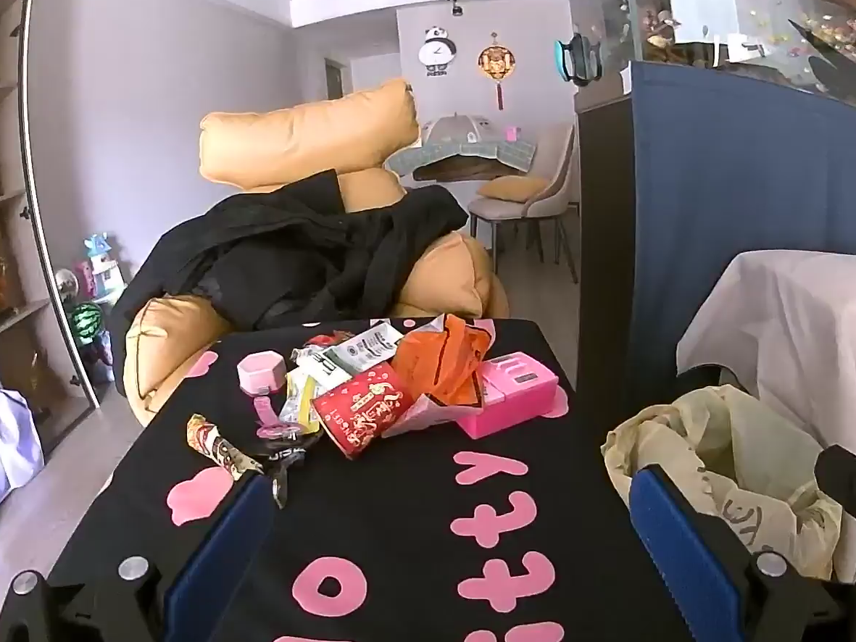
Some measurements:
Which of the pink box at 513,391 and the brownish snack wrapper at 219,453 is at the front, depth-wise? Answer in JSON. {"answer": "brownish snack wrapper"}
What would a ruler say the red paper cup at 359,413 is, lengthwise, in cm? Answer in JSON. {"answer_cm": 8}
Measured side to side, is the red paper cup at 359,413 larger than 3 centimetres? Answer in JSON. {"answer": true}
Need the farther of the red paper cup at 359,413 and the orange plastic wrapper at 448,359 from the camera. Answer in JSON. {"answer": "orange plastic wrapper"}
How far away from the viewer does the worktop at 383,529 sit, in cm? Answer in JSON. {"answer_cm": 35}
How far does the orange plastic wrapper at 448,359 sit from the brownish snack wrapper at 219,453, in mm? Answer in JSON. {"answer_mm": 248}
